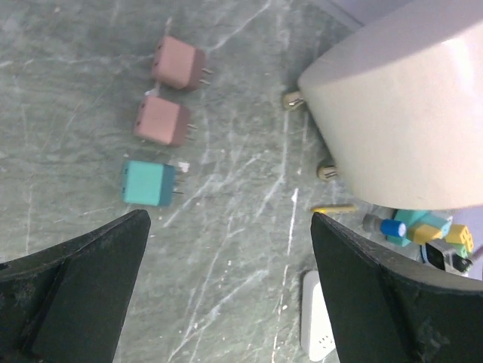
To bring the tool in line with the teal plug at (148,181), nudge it left.
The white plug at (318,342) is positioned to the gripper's right.
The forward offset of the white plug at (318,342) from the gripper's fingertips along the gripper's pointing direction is 0.026 metres.
